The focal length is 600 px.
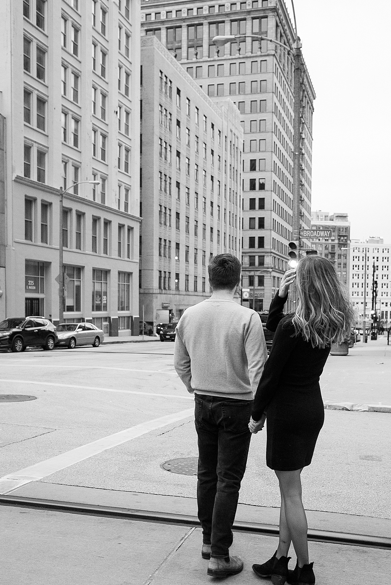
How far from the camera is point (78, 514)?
4.97m

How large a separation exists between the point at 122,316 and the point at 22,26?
955 inches

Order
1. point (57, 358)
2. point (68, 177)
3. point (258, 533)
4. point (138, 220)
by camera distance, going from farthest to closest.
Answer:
point (138, 220)
point (68, 177)
point (57, 358)
point (258, 533)

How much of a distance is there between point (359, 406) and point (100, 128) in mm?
40801

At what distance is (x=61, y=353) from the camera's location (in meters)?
25.2

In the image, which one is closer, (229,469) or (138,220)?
(229,469)

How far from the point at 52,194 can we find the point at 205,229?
131 feet

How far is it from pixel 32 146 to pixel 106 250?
1279cm

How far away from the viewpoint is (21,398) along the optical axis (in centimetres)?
1095

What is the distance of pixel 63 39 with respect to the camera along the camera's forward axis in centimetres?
4148

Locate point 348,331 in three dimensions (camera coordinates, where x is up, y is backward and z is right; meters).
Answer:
(-0.24, -3.63, 0.93)

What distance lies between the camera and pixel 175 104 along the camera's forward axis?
65.1 metres

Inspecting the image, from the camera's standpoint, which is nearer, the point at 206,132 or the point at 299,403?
the point at 299,403

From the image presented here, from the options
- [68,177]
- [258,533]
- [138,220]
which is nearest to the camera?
[258,533]

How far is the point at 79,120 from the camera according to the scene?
43821 millimetres

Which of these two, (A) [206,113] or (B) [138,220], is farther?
(A) [206,113]

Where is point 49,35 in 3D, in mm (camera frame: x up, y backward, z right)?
(16692, -39288, -9450)

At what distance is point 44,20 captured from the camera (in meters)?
39.0

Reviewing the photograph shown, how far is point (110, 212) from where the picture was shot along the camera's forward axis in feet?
159

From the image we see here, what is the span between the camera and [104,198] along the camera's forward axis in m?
48.1

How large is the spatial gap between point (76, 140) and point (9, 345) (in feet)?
73.7

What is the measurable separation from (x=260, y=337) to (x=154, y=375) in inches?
482

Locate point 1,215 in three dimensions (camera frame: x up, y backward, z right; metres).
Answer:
(4.44, -34.94, -11.11)
